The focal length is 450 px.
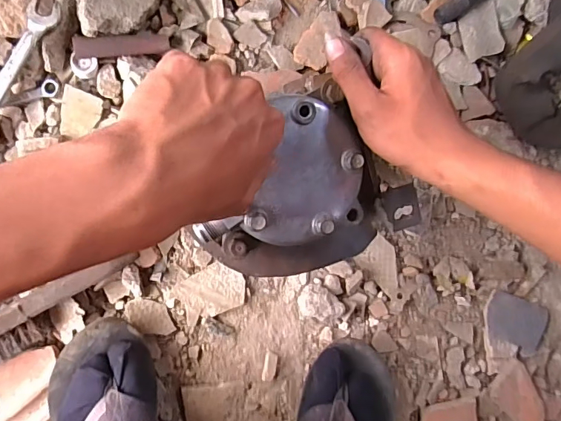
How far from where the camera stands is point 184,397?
50.9cm

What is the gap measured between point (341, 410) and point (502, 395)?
224 millimetres

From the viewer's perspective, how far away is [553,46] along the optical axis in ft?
1.751

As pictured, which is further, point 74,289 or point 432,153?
point 74,289

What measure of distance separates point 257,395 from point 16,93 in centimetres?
43.8

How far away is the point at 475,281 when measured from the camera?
1.925ft

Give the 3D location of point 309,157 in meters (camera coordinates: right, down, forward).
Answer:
(0.022, -0.040, 0.337)

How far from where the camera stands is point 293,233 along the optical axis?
35.1 cm

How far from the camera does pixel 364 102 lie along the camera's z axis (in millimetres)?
318

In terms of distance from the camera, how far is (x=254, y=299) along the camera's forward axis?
535 mm

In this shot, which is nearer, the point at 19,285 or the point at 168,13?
the point at 19,285

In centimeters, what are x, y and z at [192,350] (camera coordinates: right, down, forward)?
(-10.3, 16.2, 51.8)

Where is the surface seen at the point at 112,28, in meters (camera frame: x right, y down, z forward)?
(-0.182, -0.197, 0.468)

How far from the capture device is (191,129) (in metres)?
0.209

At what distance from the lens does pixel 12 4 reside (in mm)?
451

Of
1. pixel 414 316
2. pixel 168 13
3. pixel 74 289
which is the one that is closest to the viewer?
pixel 74 289

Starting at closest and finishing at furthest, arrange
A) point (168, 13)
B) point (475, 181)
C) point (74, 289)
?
point (475, 181)
point (74, 289)
point (168, 13)

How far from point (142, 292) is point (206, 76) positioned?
0.343 meters

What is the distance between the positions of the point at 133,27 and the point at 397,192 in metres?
0.332

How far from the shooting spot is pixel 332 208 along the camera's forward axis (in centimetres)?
35.9

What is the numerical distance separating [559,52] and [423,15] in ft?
0.526

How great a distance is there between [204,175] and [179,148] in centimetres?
1.8

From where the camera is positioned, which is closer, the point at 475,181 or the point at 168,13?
the point at 475,181
